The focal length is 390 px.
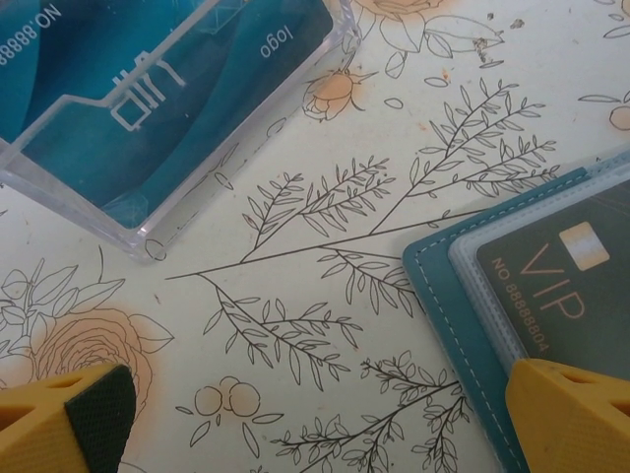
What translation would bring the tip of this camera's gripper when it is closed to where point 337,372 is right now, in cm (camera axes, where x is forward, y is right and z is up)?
(1.6, 0.6, -0.4)

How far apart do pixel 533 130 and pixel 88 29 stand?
12.7 centimetres

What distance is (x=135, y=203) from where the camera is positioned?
4.37 inches

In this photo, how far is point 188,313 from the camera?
0.385 ft

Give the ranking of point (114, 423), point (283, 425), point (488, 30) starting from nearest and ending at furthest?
1. point (114, 423)
2. point (283, 425)
3. point (488, 30)

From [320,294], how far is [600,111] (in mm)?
103

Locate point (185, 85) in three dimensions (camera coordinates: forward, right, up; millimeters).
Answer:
(107, -35, 42)

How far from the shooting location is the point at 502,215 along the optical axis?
0.355 feet

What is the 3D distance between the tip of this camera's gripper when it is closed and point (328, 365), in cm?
1.7

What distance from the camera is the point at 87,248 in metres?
0.126

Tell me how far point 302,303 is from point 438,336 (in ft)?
0.128

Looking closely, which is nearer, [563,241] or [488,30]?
[563,241]

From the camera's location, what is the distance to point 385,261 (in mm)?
115

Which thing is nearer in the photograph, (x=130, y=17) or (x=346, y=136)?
(x=130, y=17)

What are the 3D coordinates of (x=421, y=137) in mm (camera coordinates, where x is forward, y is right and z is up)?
(123, 35, 31)

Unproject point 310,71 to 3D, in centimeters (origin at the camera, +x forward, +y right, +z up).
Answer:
(13.2, 0.0, 5.6)

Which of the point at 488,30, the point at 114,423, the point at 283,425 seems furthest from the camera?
the point at 488,30

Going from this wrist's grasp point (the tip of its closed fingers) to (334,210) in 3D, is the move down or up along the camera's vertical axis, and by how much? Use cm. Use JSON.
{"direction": "up", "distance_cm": 4.3}

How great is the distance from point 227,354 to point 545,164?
0.365ft

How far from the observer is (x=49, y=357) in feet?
0.390

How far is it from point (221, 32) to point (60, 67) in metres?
0.042

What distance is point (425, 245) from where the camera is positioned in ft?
0.358

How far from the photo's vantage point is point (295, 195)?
0.123 meters

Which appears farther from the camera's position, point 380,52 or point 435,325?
point 380,52

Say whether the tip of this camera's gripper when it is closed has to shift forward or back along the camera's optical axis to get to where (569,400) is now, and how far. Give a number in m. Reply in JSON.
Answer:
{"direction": "back", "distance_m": 0.022}

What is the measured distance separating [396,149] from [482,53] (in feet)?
0.147

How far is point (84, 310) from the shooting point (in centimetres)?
12.1
